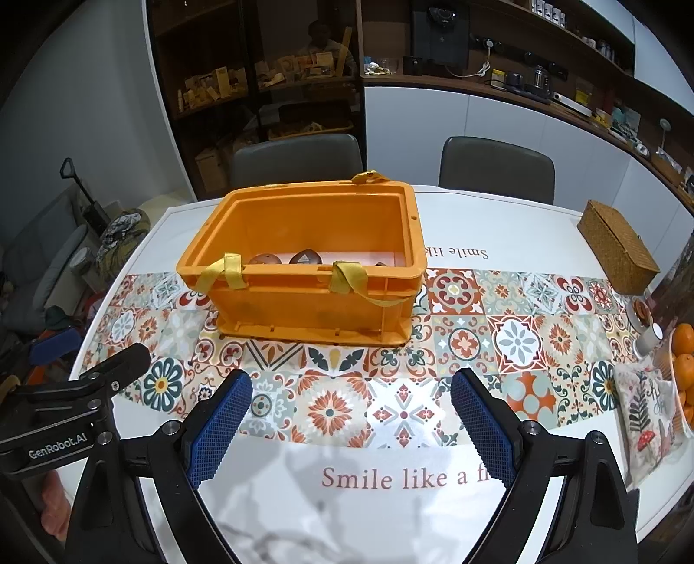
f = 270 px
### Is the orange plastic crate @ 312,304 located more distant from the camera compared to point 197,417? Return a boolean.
true

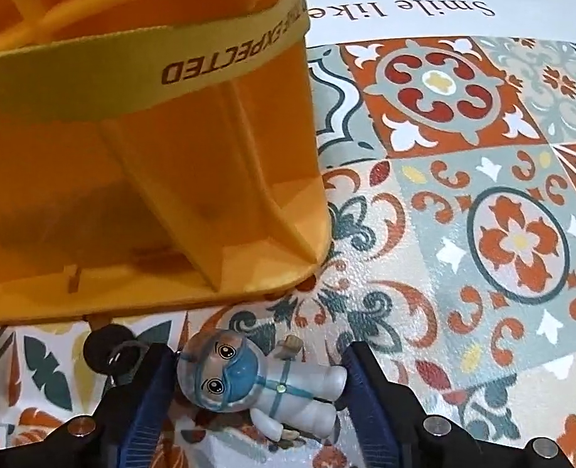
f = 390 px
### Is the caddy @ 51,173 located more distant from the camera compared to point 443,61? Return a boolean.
false

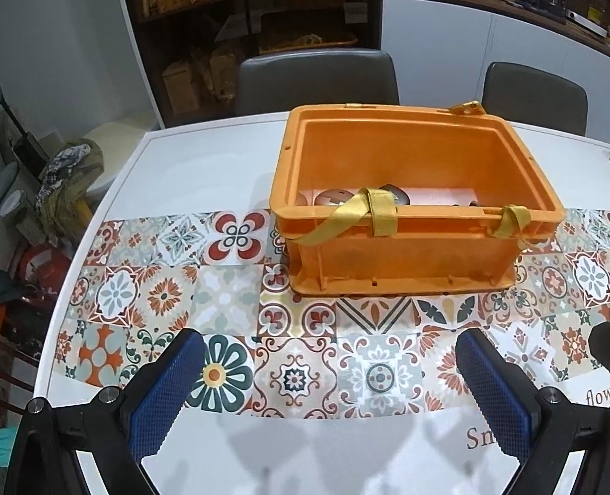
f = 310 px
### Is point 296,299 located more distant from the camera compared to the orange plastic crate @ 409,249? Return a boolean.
true

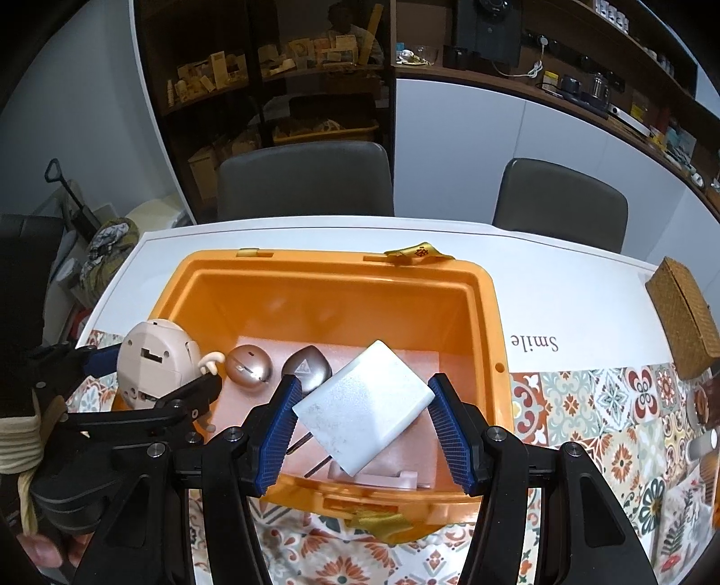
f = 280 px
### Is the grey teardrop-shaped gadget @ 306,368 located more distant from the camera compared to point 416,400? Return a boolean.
true

